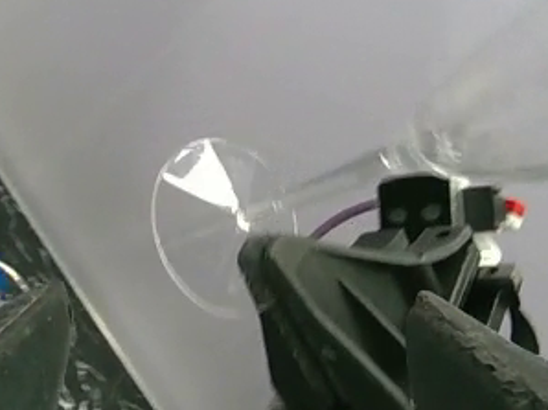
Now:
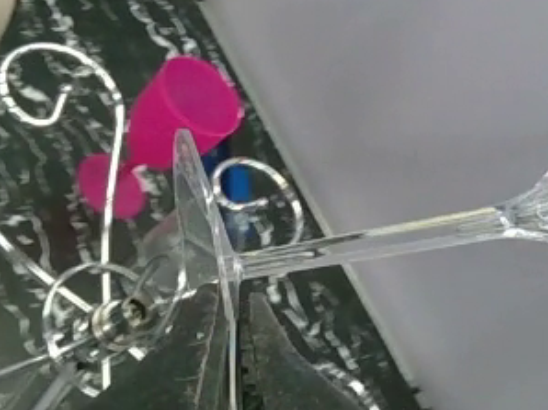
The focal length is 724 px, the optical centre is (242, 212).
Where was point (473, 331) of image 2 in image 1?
[238, 390]
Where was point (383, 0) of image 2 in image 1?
[127, 82]
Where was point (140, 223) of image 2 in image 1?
out of view
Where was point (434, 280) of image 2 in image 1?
[198, 345]
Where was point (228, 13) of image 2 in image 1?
out of view
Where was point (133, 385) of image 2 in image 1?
on the gripper
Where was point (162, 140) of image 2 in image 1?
out of view
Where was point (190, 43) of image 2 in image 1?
out of view
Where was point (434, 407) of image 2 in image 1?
out of view
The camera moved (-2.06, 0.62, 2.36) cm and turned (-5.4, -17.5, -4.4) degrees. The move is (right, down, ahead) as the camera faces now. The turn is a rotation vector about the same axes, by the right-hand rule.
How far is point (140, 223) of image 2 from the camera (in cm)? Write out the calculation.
In image 1: out of view, so can't triangulate
Depth ≈ 73.8 cm
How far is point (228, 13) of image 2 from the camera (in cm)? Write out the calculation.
In image 1: out of view, so can't triangulate
Depth ≈ 103.3 cm
